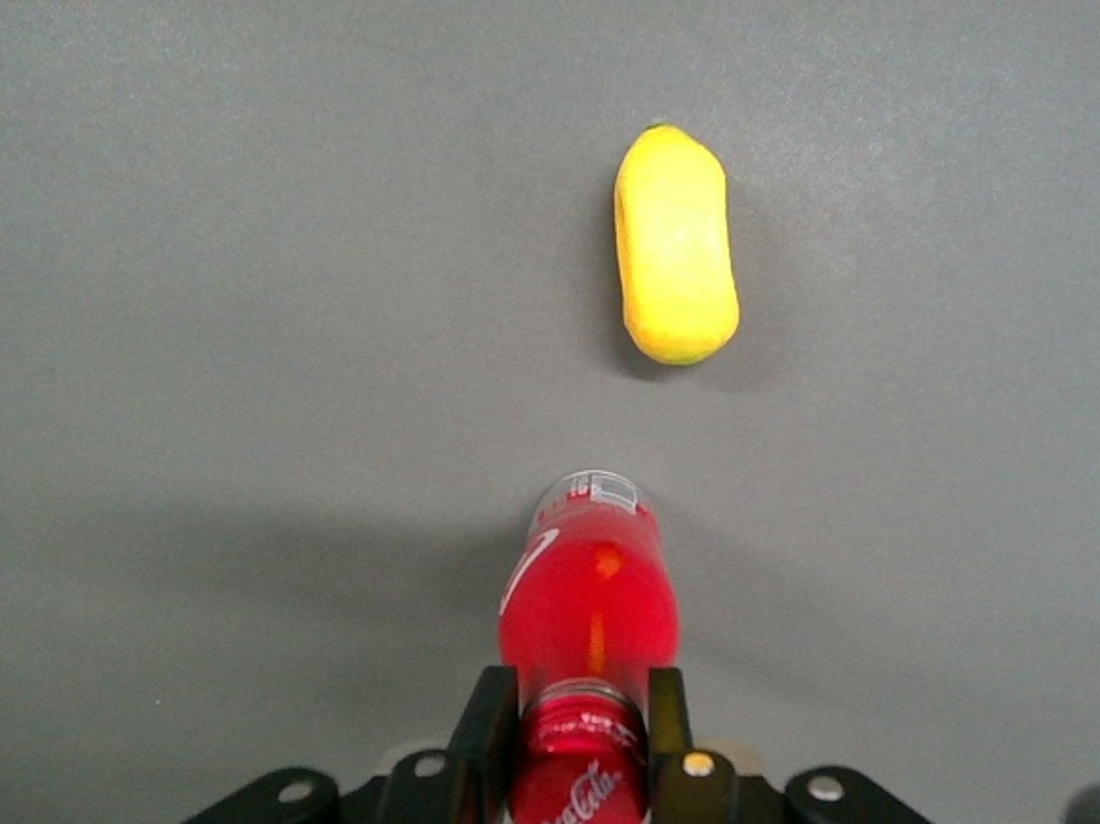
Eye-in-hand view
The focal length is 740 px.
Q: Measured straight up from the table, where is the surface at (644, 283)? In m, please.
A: About 0.048 m.
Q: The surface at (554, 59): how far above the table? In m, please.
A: About 0.000 m.
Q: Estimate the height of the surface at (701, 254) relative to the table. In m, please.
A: About 0.052 m.
